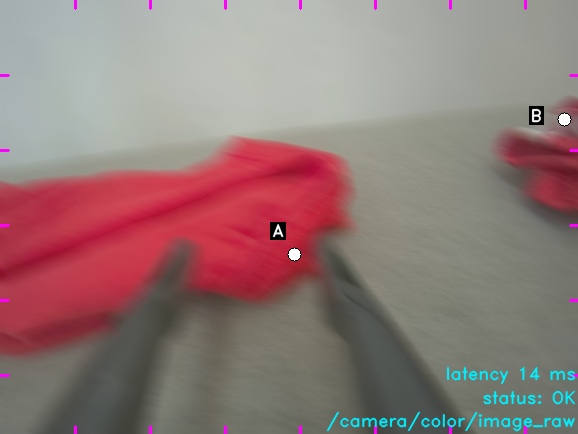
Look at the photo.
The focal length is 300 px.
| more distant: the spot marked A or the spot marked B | The spot marked B |
